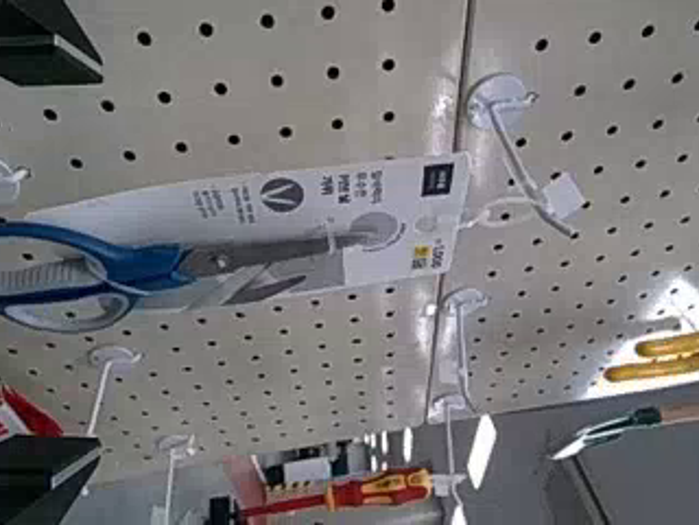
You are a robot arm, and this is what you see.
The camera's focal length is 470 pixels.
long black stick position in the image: not in this picture
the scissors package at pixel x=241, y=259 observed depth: 21cm
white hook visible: yes
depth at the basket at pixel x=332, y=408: no basket in view
